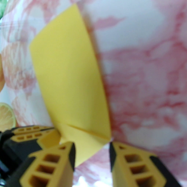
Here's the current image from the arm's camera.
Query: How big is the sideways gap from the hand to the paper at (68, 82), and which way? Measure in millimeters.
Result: 23 to the left
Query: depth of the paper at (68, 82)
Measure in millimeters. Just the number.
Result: 104
